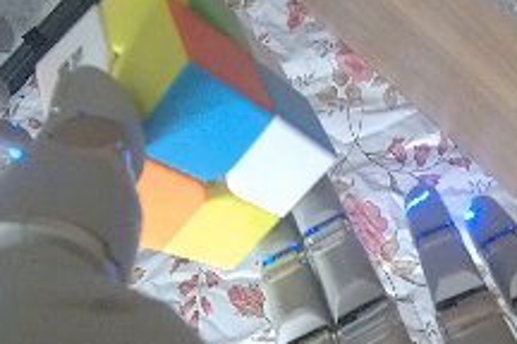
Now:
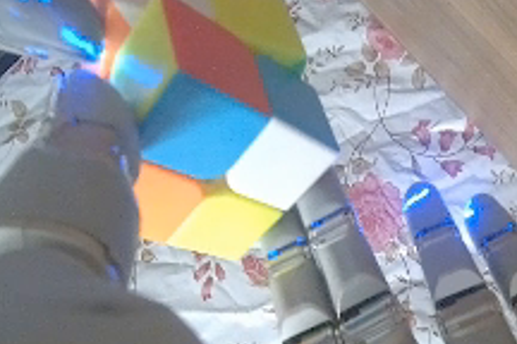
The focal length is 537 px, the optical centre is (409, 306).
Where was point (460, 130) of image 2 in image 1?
[434, 144]
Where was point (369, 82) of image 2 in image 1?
[342, 105]
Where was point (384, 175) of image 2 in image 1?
[363, 194]
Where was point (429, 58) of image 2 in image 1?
[398, 76]
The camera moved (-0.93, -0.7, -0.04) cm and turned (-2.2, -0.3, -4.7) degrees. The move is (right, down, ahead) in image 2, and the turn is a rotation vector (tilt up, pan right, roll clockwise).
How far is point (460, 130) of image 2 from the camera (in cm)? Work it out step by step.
Same point in image 1: (434, 144)
Lens distortion: small, but non-square pixels can throw off triangulation
Depth ≈ 55.1 cm
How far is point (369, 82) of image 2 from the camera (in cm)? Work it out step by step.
Same point in image 1: (342, 105)
Lens distortion: small, but non-square pixels can throw off triangulation
Depth ≈ 58.4 cm
